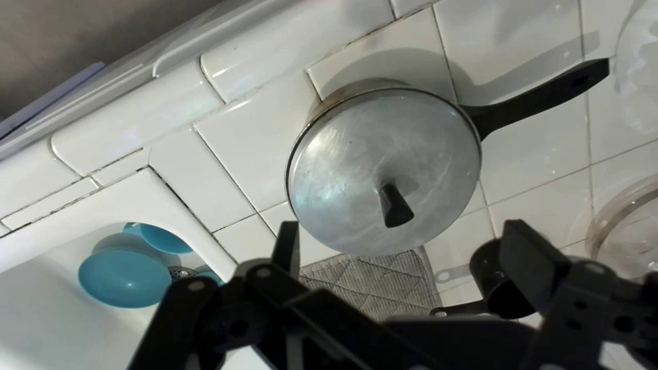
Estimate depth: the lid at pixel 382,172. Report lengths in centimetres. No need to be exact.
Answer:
It's about 29 cm away.
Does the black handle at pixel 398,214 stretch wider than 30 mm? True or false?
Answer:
false
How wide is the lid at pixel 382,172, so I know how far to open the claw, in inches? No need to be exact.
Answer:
The lid at pixel 382,172: about 6 in.
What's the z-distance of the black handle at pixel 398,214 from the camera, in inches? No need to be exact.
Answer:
11 in.
